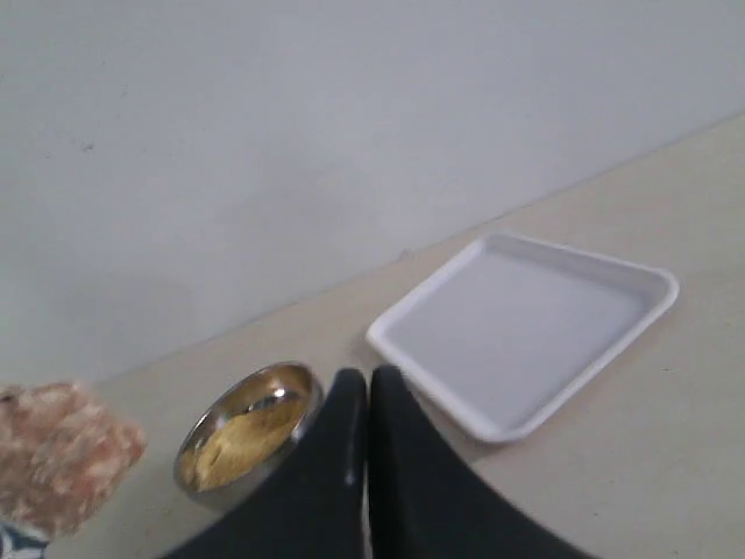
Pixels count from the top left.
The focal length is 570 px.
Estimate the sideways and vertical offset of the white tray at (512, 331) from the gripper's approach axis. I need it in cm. Move the gripper 12.8 cm right and 16.4 cm down.
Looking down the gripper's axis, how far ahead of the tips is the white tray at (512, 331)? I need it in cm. About 34.1 cm along the axis.
